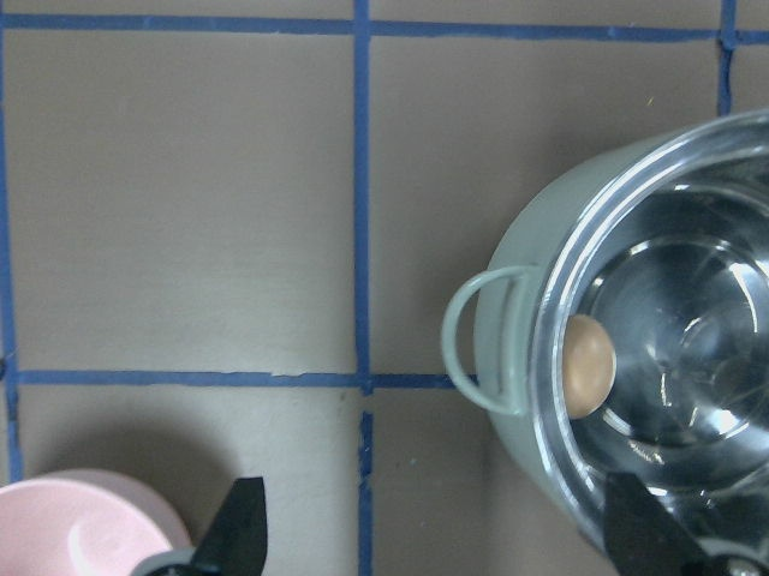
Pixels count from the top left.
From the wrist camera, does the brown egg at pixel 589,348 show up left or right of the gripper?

right

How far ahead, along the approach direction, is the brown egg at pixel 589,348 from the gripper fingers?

15 centimeters

